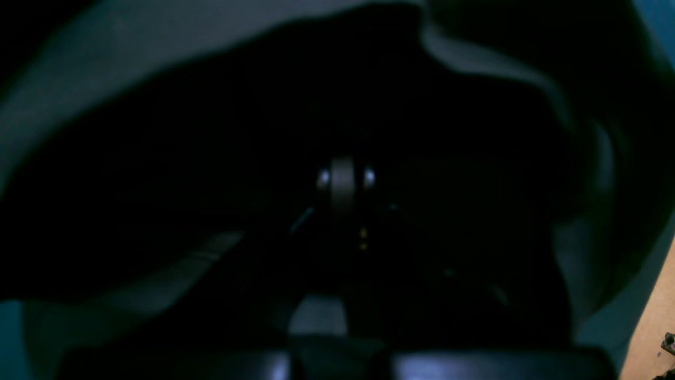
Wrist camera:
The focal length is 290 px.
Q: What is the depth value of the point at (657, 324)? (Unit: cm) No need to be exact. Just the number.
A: 13
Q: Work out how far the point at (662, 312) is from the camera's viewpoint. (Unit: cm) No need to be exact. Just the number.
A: 13
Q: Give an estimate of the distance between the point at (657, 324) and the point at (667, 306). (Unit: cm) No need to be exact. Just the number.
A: 1
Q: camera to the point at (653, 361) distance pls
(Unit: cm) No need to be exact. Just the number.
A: 13
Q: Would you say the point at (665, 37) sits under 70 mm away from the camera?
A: Nope.
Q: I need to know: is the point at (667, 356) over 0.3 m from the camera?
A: Nope.
